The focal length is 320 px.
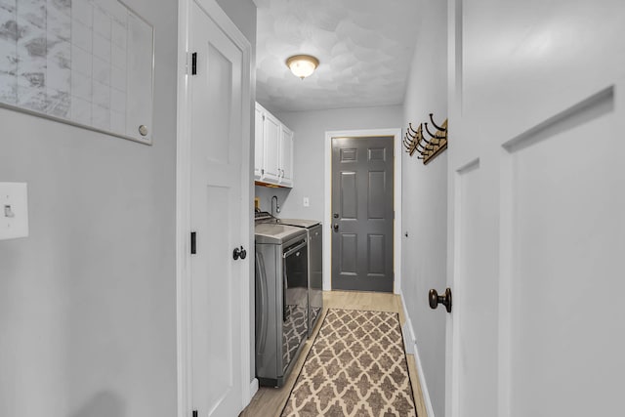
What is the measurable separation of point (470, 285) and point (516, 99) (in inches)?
16.7

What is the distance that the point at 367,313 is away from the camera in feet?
11.1

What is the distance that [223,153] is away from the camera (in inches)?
63.7

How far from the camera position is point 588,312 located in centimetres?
31

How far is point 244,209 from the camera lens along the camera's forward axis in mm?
1855

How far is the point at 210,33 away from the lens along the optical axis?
4.79ft

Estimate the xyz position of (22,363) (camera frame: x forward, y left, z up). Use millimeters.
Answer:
(708, 633, -339)

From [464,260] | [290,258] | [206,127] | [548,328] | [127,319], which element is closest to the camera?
[548,328]

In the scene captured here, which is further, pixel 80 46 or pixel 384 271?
pixel 384 271

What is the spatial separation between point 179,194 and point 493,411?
1.14 metres

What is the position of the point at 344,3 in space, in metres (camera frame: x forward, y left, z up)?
(2.00, -0.20, 1.27)

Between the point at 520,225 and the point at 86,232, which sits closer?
the point at 520,225

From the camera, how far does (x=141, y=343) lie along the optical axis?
41.7 inches

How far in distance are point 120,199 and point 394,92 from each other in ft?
10.9

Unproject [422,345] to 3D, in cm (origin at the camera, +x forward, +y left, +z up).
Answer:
(203, -69, -86)

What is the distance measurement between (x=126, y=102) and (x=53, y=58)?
0.23m

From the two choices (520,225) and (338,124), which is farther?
(338,124)

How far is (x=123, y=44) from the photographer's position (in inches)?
37.7

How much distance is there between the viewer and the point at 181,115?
125 centimetres

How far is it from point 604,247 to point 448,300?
2.07 ft

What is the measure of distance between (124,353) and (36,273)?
0.39 metres

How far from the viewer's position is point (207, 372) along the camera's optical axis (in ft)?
4.80

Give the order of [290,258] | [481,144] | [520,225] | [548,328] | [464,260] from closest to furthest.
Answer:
[548,328] → [520,225] → [481,144] → [464,260] → [290,258]
